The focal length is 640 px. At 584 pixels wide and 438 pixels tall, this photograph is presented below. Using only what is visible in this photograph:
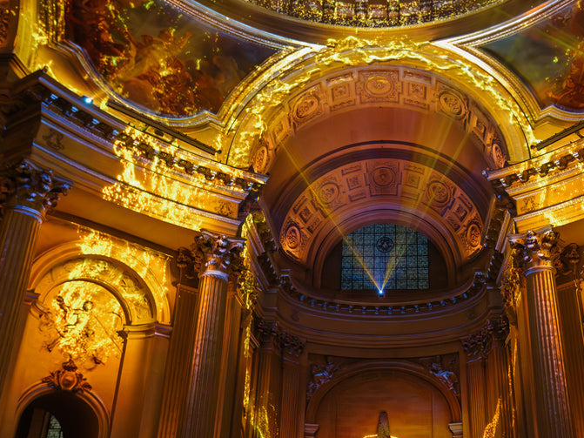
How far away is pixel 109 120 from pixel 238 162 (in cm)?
325

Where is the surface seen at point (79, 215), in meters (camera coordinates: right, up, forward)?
(-4.39, 0.04, 14.23)

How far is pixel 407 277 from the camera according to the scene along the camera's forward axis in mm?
22255

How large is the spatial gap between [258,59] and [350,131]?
4529mm

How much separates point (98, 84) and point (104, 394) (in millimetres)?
6574

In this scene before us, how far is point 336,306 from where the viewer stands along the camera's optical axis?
20923 millimetres

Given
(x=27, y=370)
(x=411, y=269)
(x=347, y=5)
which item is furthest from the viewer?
(x=411, y=269)

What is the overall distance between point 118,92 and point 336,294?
10.0 m

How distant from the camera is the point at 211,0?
16.4 meters

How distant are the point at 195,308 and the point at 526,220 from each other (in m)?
7.70

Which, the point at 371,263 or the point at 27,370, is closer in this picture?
the point at 27,370

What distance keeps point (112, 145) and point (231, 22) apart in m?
4.91

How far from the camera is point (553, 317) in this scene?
12.8m

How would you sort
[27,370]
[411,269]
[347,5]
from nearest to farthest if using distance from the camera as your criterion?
[27,370], [347,5], [411,269]

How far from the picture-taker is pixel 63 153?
42.2 ft

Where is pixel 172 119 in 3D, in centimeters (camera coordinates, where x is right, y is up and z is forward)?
(-267, 226, 1539)

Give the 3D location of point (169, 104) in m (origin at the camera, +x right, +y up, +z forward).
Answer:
(-2.78, 2.63, 15.57)

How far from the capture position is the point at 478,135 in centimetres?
1690

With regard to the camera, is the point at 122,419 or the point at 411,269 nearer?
the point at 122,419

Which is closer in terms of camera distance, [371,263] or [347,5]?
[347,5]

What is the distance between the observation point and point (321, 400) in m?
20.2

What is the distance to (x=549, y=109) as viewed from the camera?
14785 millimetres

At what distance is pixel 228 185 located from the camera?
15.0 meters
